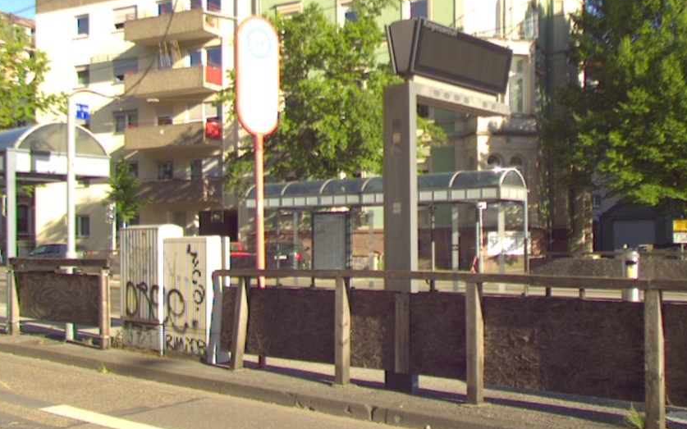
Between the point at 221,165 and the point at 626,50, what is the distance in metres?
20.4

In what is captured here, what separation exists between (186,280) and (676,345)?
206 inches

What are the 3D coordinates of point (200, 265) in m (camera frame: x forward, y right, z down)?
(8.85, -1.54, 0.54)

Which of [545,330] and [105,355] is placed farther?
[105,355]

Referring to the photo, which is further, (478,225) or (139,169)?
(139,169)

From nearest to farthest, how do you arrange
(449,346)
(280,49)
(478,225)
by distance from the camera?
(449,346), (280,49), (478,225)

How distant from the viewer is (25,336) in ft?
38.0

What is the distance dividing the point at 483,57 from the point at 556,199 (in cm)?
3352

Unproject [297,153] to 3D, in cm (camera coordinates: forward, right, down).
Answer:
(3248, -181, -234)

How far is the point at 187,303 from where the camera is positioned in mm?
8886

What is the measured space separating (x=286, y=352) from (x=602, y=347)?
321cm

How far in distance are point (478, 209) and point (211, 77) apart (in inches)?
942

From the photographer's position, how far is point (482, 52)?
311 inches

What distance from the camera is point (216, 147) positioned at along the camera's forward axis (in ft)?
136

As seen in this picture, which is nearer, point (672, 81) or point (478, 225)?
point (478, 225)

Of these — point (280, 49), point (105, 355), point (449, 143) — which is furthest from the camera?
point (449, 143)

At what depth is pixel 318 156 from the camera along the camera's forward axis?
109 ft

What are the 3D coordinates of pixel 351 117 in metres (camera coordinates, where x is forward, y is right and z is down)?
(29.99, 0.30, -3.44)

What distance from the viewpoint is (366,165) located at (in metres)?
30.5

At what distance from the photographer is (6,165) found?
451 inches

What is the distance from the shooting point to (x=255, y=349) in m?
8.22

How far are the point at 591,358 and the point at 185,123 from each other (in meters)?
38.6

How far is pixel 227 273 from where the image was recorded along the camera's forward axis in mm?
8504
